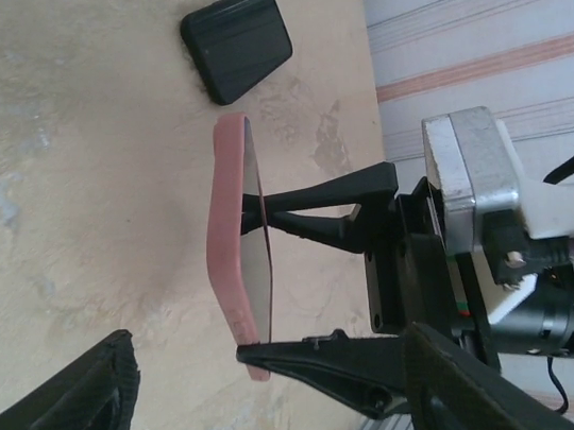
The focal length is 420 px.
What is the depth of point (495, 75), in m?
0.619
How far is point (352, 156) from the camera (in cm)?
55.4
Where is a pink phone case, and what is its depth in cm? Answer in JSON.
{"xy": [222, 248], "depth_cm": 12.9}
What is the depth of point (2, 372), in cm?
19.2
